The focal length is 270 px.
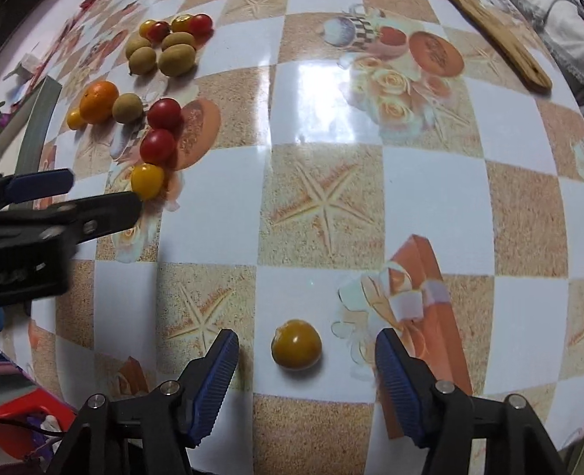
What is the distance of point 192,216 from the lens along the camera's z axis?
14.6 centimetres

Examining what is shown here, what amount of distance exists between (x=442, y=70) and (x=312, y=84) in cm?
9.0

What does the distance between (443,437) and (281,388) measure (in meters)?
0.093

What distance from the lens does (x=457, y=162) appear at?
125 mm

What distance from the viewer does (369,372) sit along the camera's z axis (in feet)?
0.376

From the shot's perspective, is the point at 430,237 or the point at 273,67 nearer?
the point at 430,237

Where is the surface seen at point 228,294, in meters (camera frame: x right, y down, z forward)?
(-0.033, 0.029, 0.135)

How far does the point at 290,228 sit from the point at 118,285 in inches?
4.74

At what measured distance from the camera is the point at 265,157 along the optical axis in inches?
5.66

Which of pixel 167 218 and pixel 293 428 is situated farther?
pixel 167 218

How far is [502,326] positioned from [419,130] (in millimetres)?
118

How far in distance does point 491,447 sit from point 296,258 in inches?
4.51

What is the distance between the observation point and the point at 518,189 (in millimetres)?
115

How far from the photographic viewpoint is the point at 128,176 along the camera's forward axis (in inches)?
6.36

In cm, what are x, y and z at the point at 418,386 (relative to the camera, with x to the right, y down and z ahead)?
(3.8, 4.4, 6.5)

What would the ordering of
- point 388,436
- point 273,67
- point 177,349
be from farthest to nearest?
point 273,67, point 177,349, point 388,436

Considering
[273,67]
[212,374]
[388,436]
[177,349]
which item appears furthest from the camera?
[273,67]

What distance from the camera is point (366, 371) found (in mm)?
115

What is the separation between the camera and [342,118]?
0.140 meters

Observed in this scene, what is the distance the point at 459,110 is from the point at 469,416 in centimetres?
16.1

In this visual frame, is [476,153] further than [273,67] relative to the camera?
No

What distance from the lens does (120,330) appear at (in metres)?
0.144

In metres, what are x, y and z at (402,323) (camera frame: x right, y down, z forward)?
(0.053, 0.041, 0.117)
